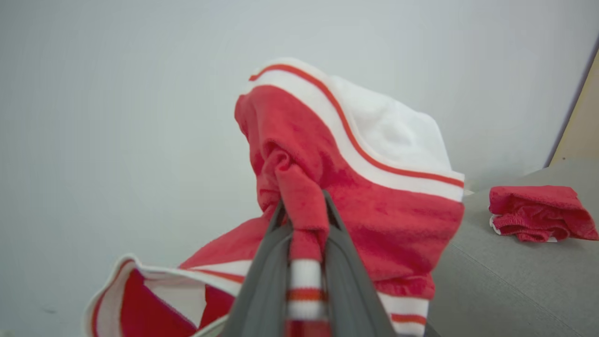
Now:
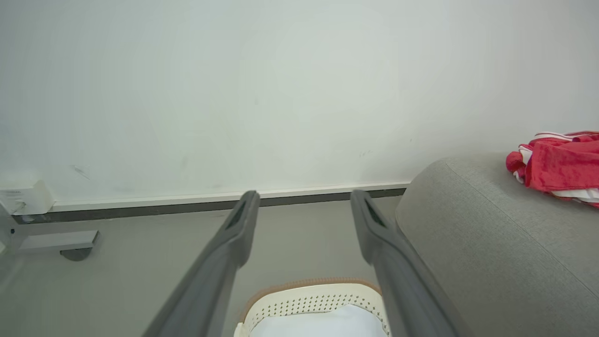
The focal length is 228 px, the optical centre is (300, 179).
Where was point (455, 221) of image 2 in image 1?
[449, 283]
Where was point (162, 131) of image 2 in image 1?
[140, 243]
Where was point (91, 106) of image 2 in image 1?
[61, 234]
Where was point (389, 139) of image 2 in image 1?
hidden
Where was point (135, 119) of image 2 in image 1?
[110, 237]
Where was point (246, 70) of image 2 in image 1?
[220, 170]
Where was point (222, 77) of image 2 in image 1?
[197, 181]
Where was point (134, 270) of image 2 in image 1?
out of view
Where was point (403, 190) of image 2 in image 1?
hidden
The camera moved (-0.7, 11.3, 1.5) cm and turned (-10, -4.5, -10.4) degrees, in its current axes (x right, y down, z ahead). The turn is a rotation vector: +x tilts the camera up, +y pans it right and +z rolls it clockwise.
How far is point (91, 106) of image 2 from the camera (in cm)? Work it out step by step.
In image 1: (61, 234)
Lens distortion: too large to triangulate
Estimated depth ≈ 50.9 cm
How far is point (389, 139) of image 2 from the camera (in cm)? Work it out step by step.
In image 1: hidden, so can't triangulate
Estimated depth ≈ 78.1 cm
